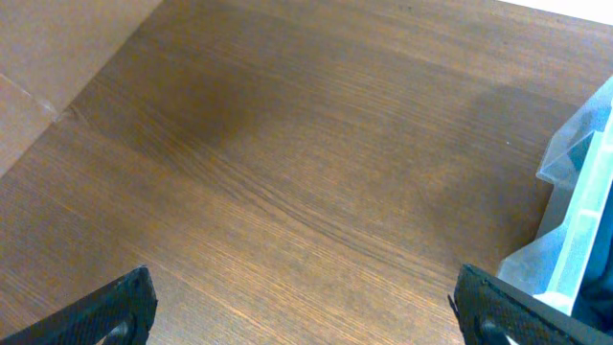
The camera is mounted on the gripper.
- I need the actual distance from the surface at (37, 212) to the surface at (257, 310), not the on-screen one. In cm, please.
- 30.5 cm.
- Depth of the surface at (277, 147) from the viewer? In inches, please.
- 15.2 in.
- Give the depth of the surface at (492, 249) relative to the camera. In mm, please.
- 313 mm.
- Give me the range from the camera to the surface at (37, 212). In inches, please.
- 15.0 in.
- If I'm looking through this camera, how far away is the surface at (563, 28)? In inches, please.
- 16.4 in.
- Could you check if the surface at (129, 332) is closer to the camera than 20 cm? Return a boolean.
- True
